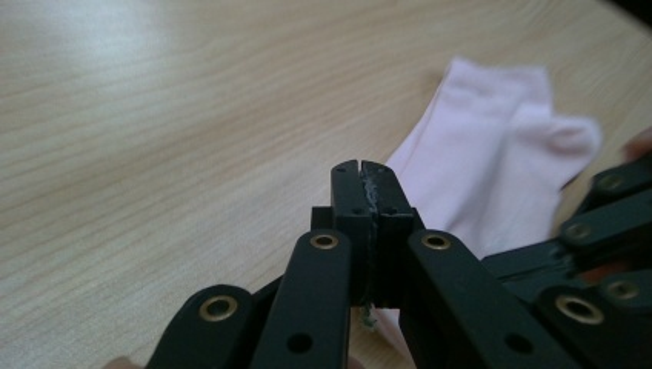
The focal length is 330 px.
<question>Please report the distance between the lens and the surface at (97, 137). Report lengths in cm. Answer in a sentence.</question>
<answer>The surface at (97, 137) lies at roughly 12.2 centimetres from the camera.</answer>
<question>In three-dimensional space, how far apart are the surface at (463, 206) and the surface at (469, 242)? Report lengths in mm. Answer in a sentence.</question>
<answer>The segment joining the surface at (463, 206) and the surface at (469, 242) has a length of 15 millimetres.</answer>
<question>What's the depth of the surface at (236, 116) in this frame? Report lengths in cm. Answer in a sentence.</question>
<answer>The depth of the surface at (236, 116) is 14.5 centimetres.</answer>
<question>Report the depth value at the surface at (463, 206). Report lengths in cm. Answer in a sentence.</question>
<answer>From where the picture was taken, the surface at (463, 206) is about 14.3 centimetres away.</answer>
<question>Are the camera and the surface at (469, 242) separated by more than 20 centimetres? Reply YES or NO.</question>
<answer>NO</answer>
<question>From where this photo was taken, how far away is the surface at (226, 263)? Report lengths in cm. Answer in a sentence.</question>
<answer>The surface at (226, 263) lies at roughly 11.1 centimetres from the camera.</answer>
